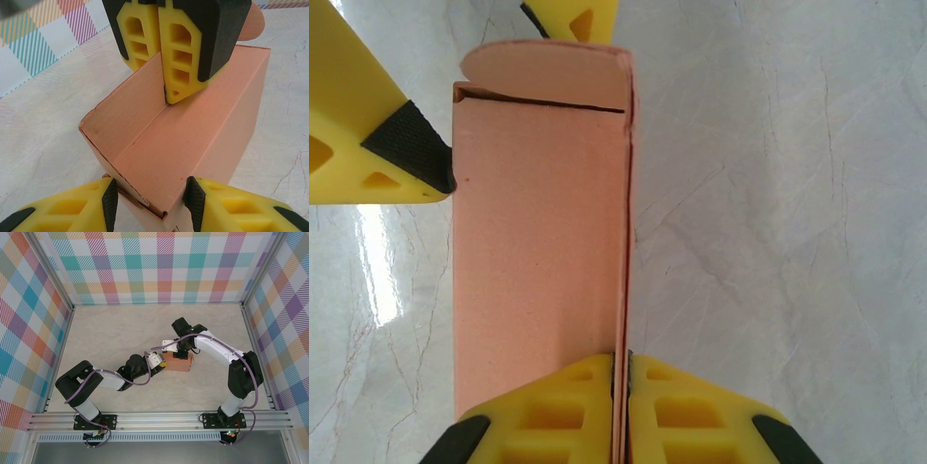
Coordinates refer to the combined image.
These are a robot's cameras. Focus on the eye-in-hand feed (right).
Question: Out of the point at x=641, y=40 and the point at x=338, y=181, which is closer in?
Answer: The point at x=338, y=181.

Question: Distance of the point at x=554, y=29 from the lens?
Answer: About 68 mm.

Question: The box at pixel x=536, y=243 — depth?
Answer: About 84 mm.

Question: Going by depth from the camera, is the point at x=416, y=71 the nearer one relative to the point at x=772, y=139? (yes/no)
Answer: Yes.

